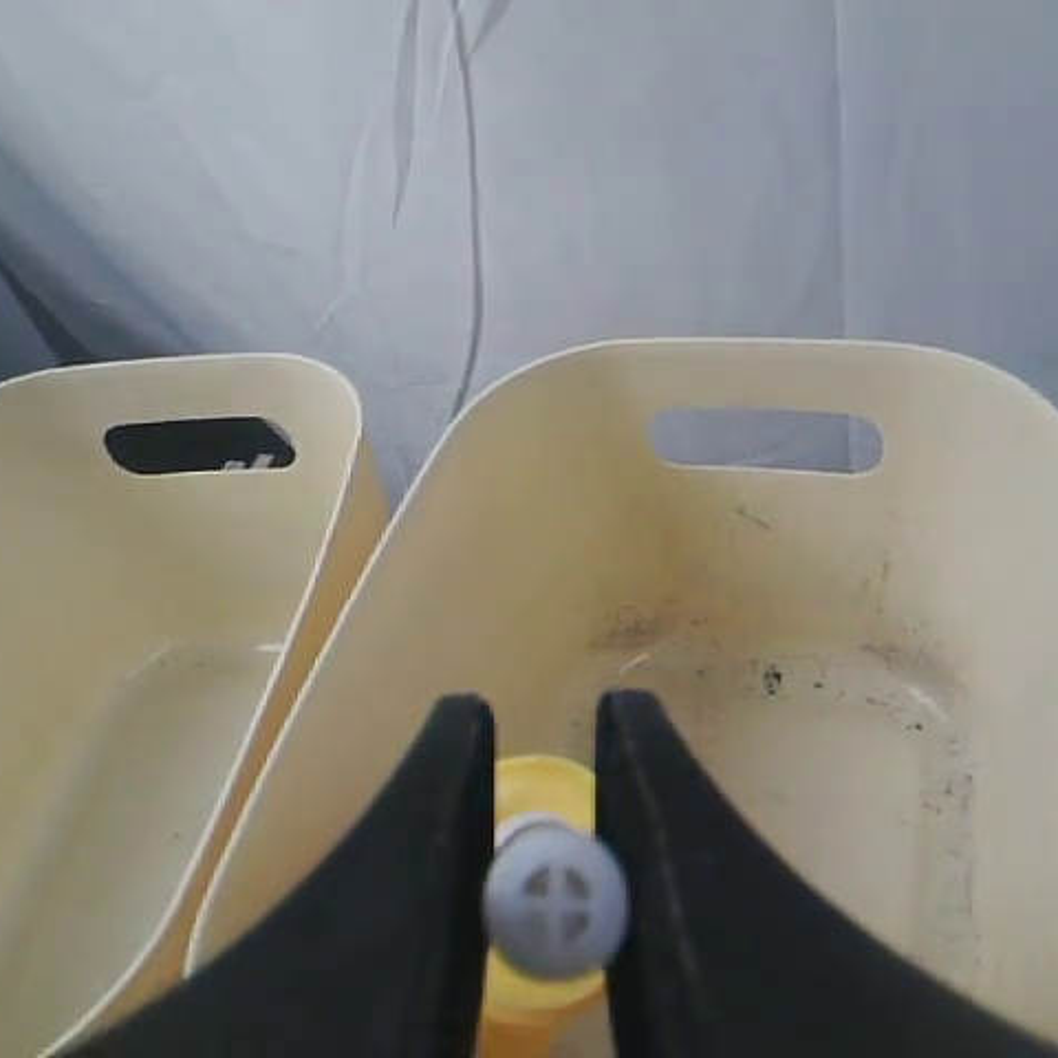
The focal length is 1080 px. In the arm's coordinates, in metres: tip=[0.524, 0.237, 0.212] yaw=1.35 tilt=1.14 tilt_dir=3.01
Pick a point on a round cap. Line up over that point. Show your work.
Round cap: pixel (556, 898)
Going straight down, the gripper lands: below the image
Offset right in the image: about 0.005 m
Offset up in the image: about -0.023 m, after correcting for the viewing angle (in raw pixels, the point is above the landing spot)
Image right, in the arm's axes = (cos(yaw), sin(yaw)) = (cos(1.35), sin(1.35)) = (0.219, 0.976)
Image up, in the arm's axes = (-sin(yaw), cos(yaw)) = (-0.976, 0.219)
Move = offset right * image right + offset up * image up = 0.005 * (0.219, 0.976) + (-0.023) * (-0.976, 0.219) = (0.024, 0.000) m
New position = tip + move = (0.524, 0.237) + (0.024, 0.000) = (0.548, 0.237) m
Distance to move = sqrt(0.024^2 + 0.000^2) = 0.024 m
Already lined up (within 0.02 m)? 0.024 >= 0.02, so no
